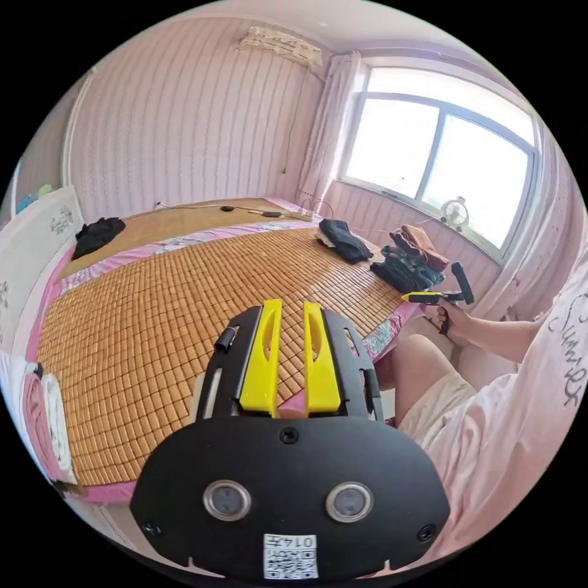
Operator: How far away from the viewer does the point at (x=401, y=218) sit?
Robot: 1.51 metres
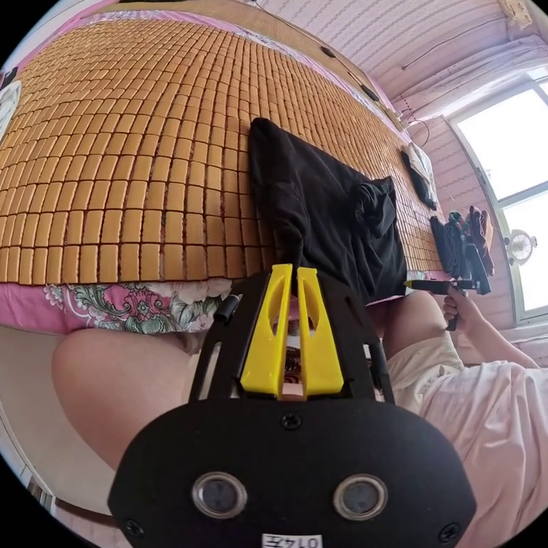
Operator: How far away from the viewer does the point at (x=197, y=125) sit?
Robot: 0.24 metres
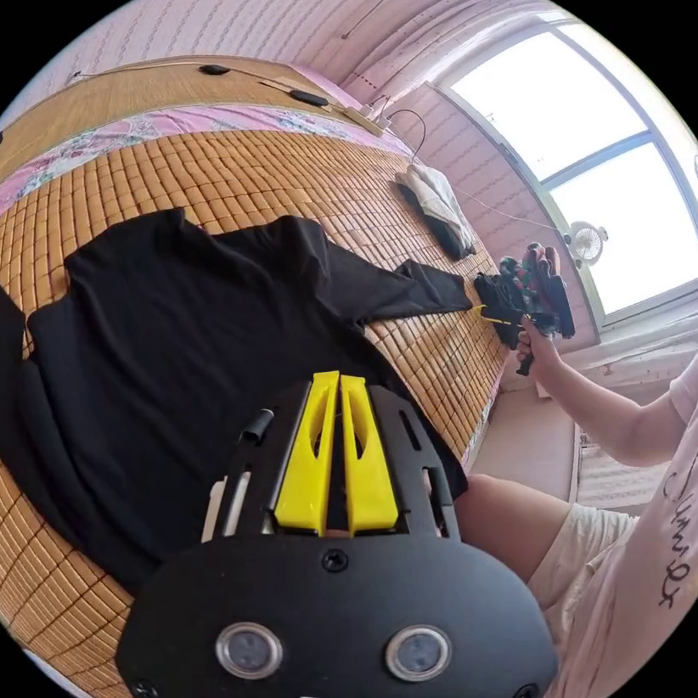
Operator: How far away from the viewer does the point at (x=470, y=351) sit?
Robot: 0.55 metres
